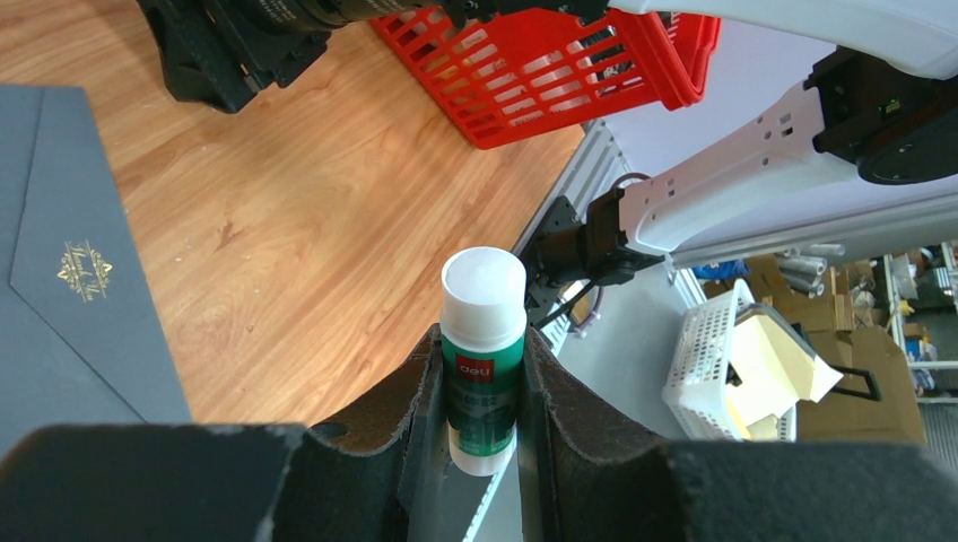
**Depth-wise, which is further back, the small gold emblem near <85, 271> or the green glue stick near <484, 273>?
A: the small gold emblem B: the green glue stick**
A

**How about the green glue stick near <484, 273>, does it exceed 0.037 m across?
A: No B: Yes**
A

